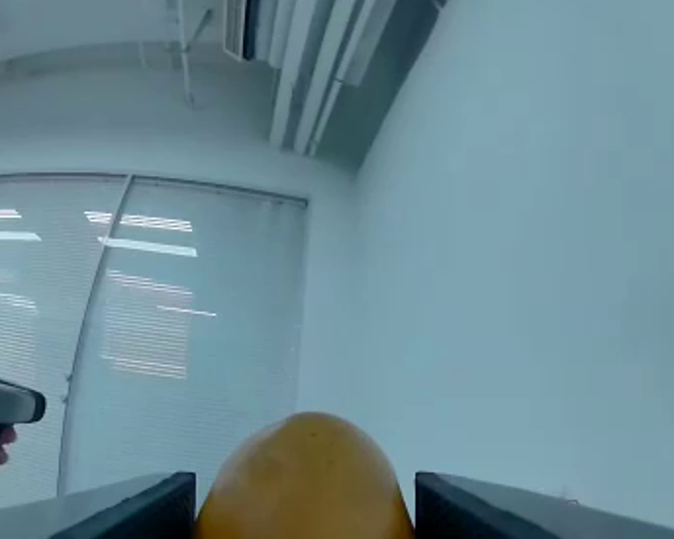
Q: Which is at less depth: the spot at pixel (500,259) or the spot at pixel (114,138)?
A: the spot at pixel (500,259)
